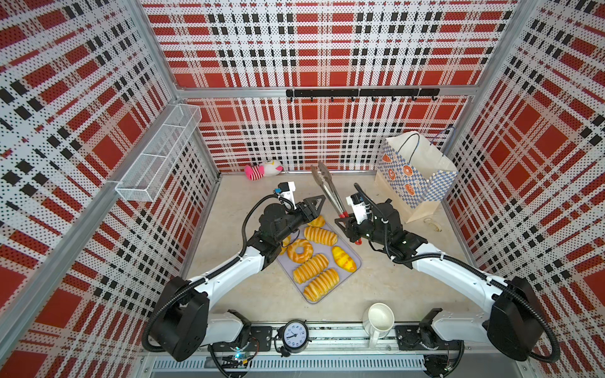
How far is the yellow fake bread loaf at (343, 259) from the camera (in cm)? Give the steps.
Real size ≈ 12.7 cm
Endpoints: (331, 247), (355, 271)
Apparent size = √((355 − 331)² + (271 − 247)²) = 34 px
Focal length ≈ 230 px
Depth = focal length × real size / apparent size = 230 × 12.7 / 34 = 85.9 cm
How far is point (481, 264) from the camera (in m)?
0.939
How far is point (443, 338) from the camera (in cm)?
61.9
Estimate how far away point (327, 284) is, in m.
0.827
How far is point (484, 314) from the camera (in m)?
0.515
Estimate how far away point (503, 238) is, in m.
0.827
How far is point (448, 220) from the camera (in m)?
1.055
